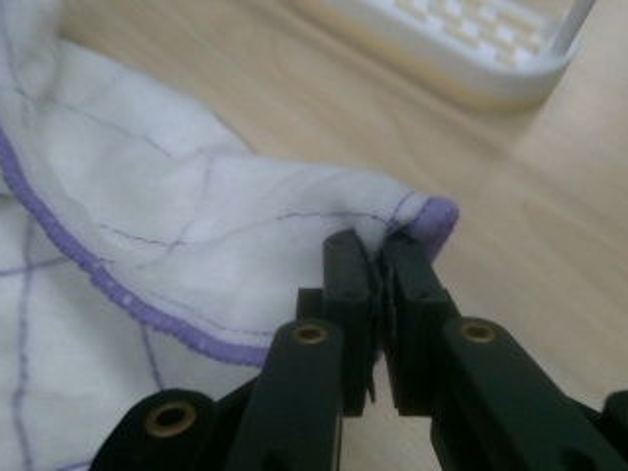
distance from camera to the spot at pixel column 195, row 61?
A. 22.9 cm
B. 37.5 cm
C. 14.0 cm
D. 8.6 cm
A
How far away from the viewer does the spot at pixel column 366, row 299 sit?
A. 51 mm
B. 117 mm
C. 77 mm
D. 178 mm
C
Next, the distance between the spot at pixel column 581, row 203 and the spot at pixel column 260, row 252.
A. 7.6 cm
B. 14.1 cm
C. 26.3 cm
B
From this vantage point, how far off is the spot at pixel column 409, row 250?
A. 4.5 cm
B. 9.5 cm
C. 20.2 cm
B
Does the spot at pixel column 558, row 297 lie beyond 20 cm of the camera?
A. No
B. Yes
A
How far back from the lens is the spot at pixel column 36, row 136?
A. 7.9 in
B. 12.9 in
A
